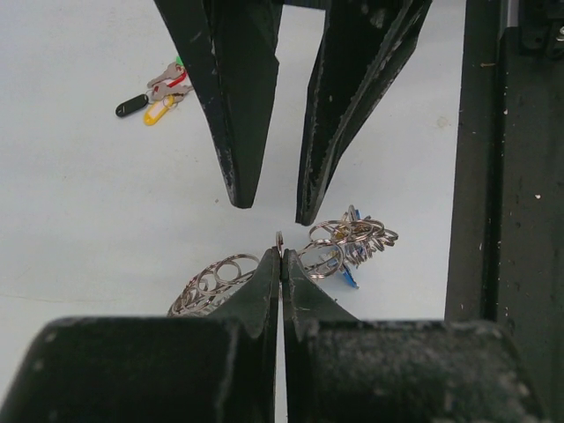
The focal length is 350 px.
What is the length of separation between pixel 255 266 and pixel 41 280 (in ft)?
0.885

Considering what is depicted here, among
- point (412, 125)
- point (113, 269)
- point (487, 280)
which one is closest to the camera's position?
point (487, 280)

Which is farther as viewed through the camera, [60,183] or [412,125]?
[60,183]

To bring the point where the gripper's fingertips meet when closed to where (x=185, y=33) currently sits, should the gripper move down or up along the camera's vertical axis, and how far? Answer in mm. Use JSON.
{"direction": "up", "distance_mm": 66}

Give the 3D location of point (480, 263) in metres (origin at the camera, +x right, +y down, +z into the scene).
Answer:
(0.183, 0.047, 0.320)

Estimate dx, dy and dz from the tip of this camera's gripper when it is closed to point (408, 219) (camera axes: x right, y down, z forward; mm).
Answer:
(125, -12, 192)

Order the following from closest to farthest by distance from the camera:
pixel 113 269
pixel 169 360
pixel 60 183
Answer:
pixel 169 360, pixel 113 269, pixel 60 183

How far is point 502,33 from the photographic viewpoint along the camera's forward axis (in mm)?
367

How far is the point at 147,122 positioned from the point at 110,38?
15.8 centimetres

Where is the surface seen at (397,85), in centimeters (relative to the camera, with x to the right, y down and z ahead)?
(12.4, -14.1, 37.6)

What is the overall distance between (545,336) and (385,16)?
32.6cm

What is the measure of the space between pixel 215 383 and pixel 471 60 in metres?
0.441

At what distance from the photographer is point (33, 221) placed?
437 millimetres

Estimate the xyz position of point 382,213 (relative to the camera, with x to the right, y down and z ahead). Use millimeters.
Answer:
(99, 0, 348)

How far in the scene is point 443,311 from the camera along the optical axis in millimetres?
316

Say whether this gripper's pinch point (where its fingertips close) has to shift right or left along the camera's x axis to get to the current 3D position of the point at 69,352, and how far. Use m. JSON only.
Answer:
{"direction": "left", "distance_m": 0.019}

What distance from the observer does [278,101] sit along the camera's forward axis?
40.1cm

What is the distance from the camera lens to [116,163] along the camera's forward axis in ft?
1.415

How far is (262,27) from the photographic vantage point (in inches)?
4.40

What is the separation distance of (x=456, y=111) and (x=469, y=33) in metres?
0.099

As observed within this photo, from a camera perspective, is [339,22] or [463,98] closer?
[339,22]

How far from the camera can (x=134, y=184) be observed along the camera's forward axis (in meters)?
0.418

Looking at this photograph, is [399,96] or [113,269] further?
[113,269]

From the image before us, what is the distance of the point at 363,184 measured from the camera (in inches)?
14.12

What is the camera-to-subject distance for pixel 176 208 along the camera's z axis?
398mm

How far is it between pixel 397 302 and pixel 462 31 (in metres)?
0.303

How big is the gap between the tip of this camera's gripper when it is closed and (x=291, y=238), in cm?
21.1
